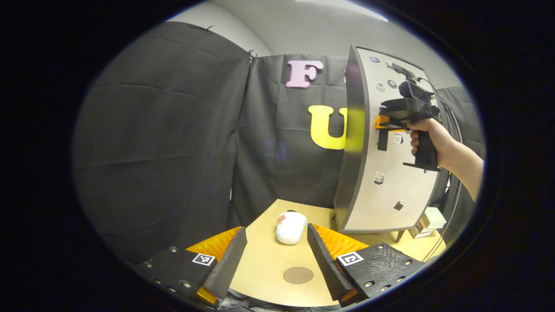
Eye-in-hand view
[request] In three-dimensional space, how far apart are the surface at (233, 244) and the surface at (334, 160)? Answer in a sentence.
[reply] The distance from the surface at (233, 244) to the surface at (334, 160) is 68.1 centimeters.
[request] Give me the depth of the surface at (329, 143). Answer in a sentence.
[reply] The surface at (329, 143) lies at roughly 66.7 centimeters from the camera.
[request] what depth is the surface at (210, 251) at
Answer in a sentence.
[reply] In this image, the depth of the surface at (210, 251) is roughly 7.2 centimeters.
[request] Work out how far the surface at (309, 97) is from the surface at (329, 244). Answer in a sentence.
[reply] A straight line from the surface at (309, 97) to the surface at (329, 244) would be 73.7 centimeters long.
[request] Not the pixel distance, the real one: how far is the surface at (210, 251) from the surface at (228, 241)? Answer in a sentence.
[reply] The surface at (210, 251) and the surface at (228, 241) sit about 2.3 centimeters from each other.
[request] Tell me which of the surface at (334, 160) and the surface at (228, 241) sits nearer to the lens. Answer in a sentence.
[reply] Comparing how far the surface at (334, 160) and the surface at (228, 241) are from the camera, the nearer is the surface at (228, 241).
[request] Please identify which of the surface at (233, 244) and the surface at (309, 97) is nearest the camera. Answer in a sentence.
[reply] Comparing how far the surface at (233, 244) and the surface at (309, 97) are from the camera, the nearer is the surface at (233, 244).
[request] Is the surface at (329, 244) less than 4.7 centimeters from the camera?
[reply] No
